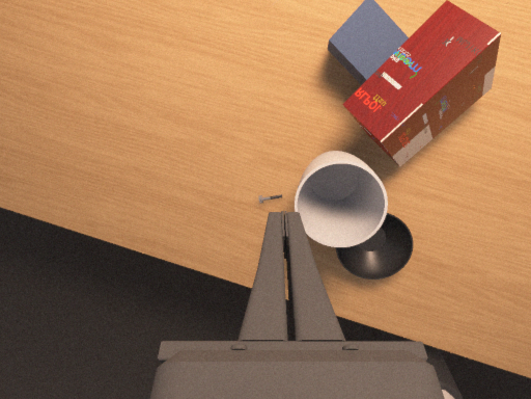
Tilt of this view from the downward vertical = 19°
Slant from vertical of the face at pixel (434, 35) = 57°
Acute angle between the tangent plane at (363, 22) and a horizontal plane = 0°
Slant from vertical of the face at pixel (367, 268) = 43°
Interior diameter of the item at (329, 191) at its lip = 7 centimeters
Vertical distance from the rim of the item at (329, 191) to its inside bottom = 10 centimeters
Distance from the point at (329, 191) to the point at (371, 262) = 10 centimeters
